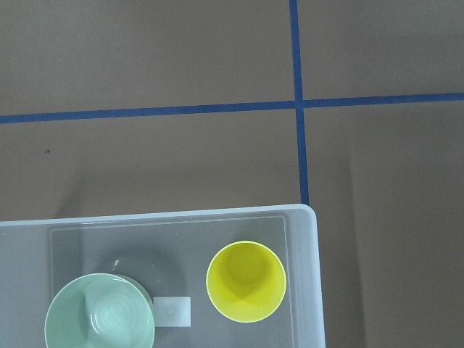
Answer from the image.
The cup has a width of 8.2 centimeters.
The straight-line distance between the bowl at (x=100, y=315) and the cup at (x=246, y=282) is 18.2 centimeters.
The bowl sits 40.7 centimeters from the camera.
